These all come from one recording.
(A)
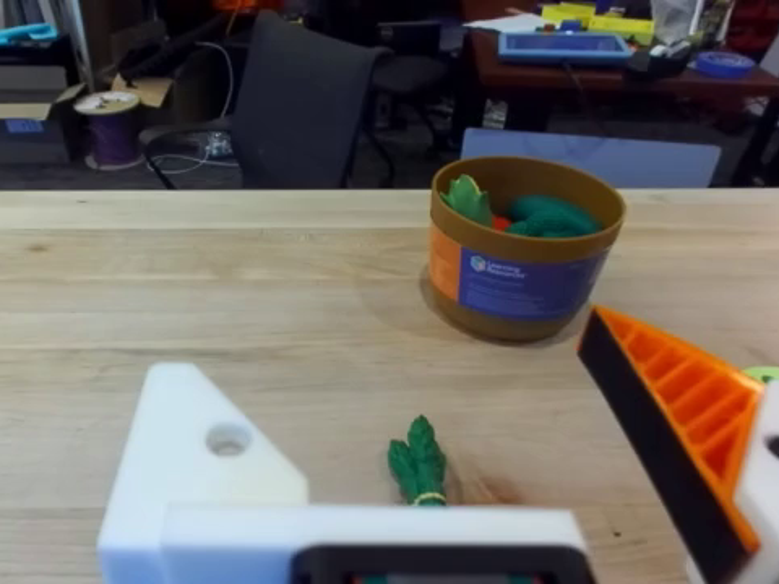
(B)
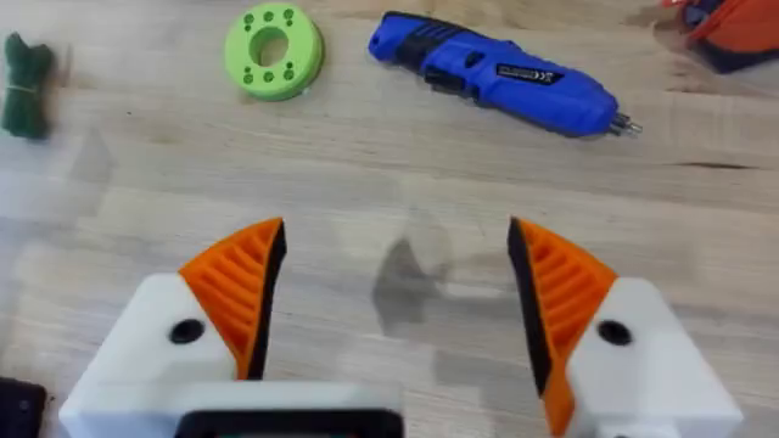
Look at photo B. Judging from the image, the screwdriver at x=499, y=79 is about 22.1 centimetres long.
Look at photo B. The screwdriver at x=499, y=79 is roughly 5.2 centimetres across.
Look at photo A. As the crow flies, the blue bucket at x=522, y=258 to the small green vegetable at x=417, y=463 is 15.8 centimetres.
